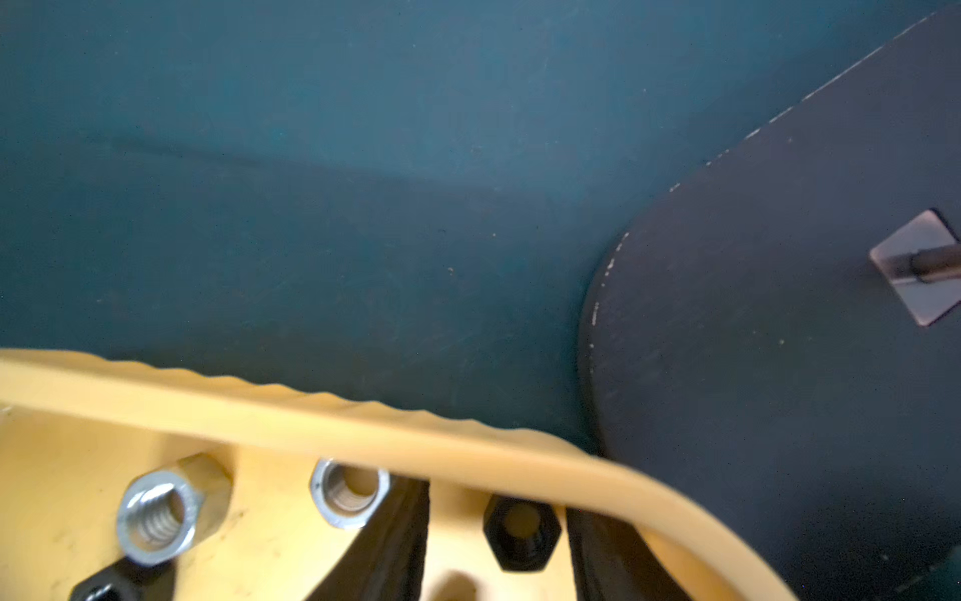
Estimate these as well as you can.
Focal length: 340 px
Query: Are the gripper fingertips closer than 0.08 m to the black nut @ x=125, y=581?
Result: Nope
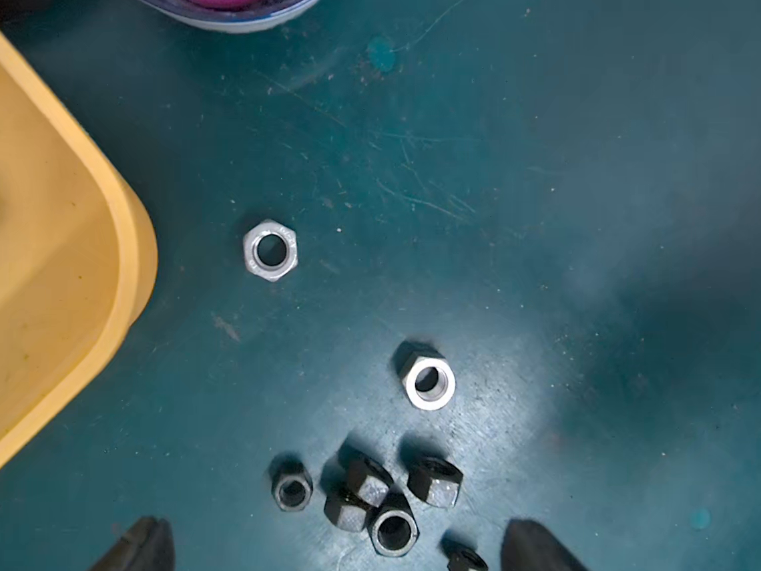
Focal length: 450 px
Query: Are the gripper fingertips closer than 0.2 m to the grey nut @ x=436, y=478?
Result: Yep
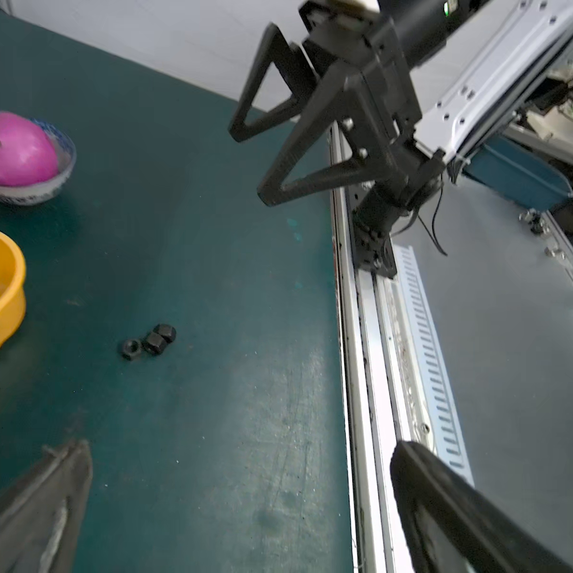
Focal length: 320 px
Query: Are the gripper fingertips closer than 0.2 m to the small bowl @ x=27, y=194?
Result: Nope
